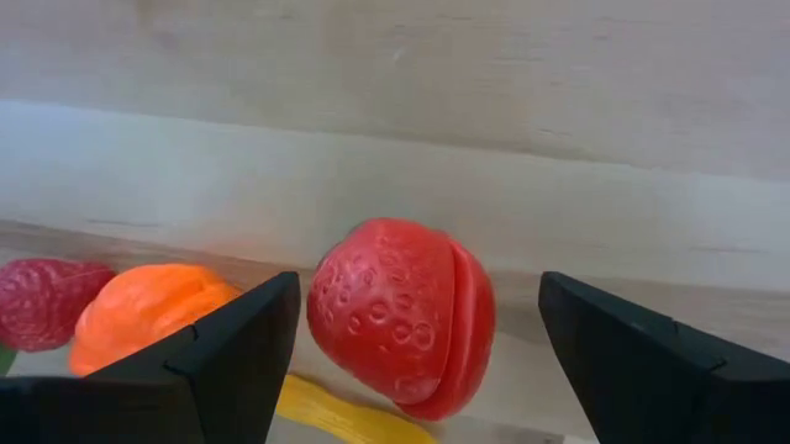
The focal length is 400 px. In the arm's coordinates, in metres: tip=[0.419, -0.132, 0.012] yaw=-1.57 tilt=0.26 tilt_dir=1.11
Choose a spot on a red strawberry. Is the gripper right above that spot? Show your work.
Red strawberry: pixel (401, 313)
Where the gripper would land: (433, 289)
Error right in the picture ~ -0.004 m
Error up in the picture ~ 0.004 m
Picture right, in the arm's axes = (cos(yaw), sin(yaw)) = (cos(-1.57), sin(-1.57)) = (0.001, -1.000)
Picture up, in the arm's axes = (-sin(yaw), cos(yaw)) = (1.000, 0.001)
Move = error right * picture right + error up * picture up = -0.004 * (0.001, -1.000) + 0.004 * (1.000, 0.001) = (0.004, 0.004) m
New position = tip + move = (0.419, -0.132) + (0.004, 0.004) = (0.423, -0.128) m
Distance to move = sqrt(0.004**2 + 0.004**2) = 0.006 m
Lined up (within 0.02 m)? 0.006 < 0.02, so yes
